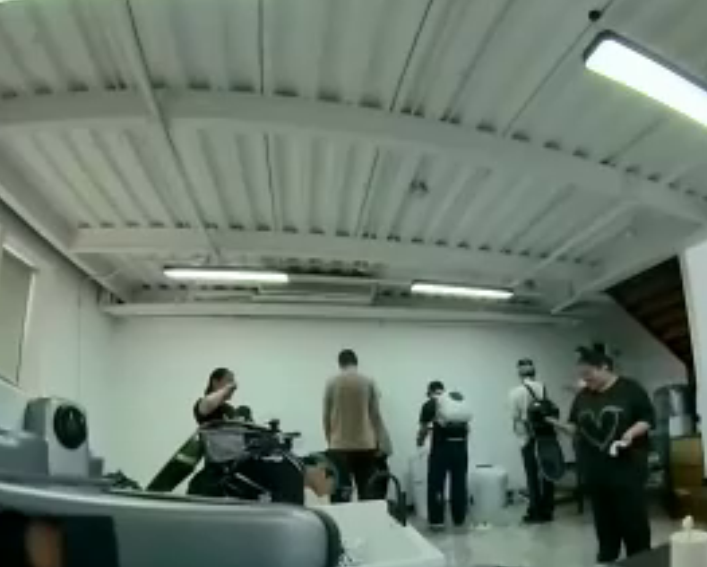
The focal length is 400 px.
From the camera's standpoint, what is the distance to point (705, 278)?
108.39 inches

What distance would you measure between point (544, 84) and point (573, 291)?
8.975 feet

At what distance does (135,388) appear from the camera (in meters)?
4.43

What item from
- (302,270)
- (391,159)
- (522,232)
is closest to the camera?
(391,159)

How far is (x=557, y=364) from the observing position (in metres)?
4.38

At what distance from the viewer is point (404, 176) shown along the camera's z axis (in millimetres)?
2931

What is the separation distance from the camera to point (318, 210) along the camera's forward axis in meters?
3.46

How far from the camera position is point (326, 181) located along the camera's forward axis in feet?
10.02

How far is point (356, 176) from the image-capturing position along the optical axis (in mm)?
2967

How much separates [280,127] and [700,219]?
3.06 metres

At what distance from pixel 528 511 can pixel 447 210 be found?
2964 mm

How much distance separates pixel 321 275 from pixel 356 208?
1.20 m

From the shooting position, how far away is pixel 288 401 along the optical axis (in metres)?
4.37

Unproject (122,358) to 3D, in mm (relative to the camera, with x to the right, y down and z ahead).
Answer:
(-2602, 726, 4547)

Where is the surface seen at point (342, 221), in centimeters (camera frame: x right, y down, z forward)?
(-9.7, -52.2, 359.9)

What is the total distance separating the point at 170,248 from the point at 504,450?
12.860ft

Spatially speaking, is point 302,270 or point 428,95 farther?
point 302,270

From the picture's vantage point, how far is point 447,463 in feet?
11.66

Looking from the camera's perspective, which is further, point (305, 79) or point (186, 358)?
point (186, 358)

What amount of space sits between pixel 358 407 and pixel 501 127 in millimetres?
2662

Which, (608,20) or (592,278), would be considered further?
(592,278)

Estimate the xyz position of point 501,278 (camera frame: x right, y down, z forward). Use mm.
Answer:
(1514, -92, 4082)

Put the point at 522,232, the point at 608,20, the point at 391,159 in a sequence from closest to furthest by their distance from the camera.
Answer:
the point at 608,20 < the point at 391,159 < the point at 522,232
